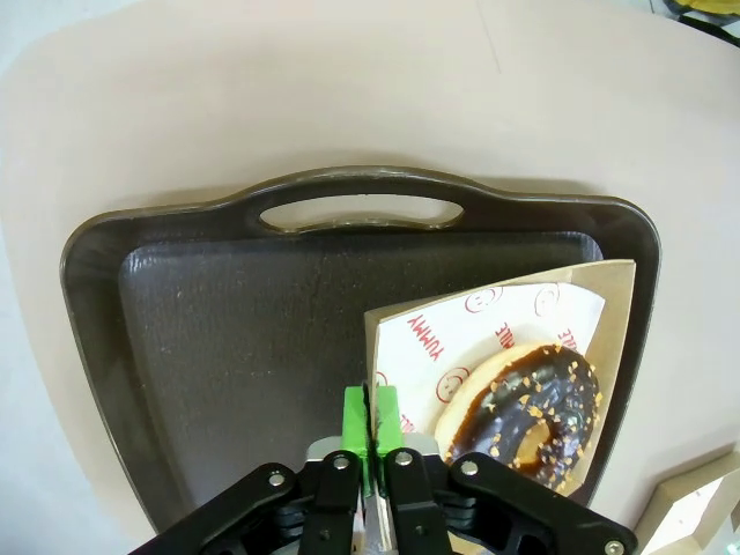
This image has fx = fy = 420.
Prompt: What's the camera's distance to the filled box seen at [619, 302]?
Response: 16.7 cm from the camera.

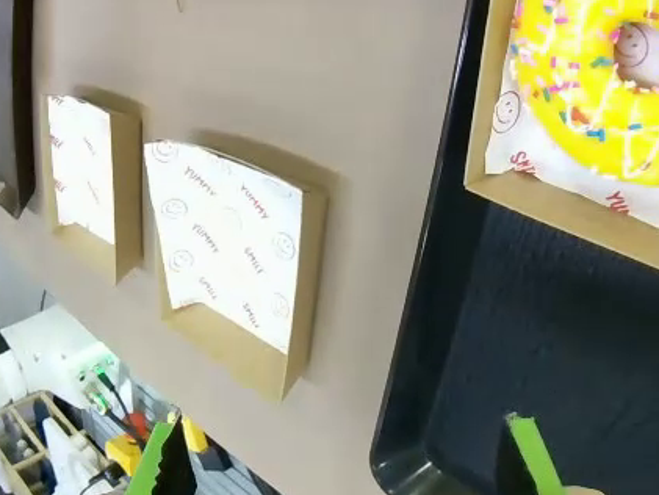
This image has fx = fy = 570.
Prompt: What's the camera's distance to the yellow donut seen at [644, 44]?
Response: 16.0 cm from the camera.

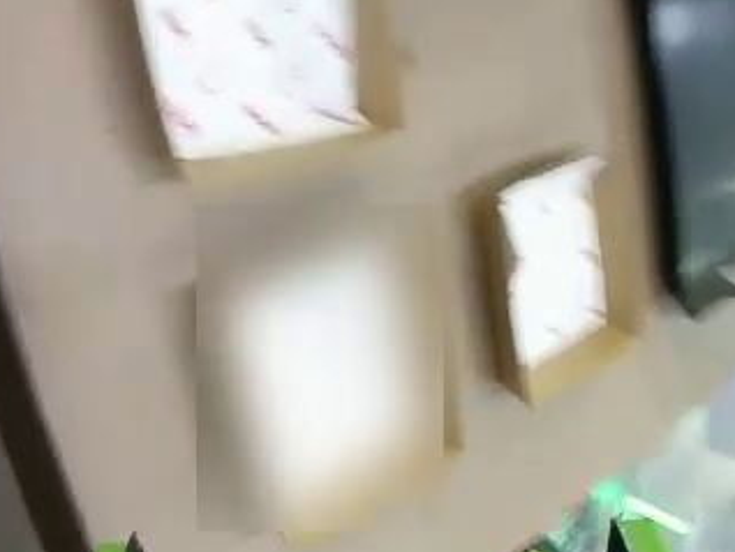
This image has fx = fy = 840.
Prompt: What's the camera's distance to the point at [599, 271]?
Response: 59.6 cm from the camera.

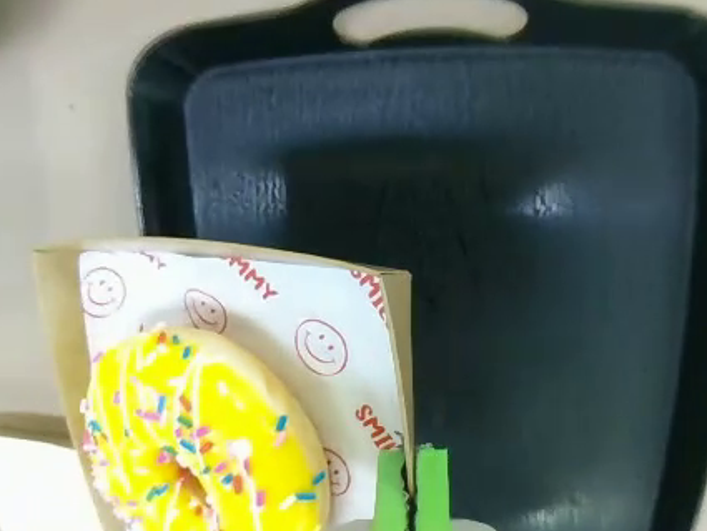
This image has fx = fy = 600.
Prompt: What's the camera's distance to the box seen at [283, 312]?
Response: 15.9 cm from the camera.

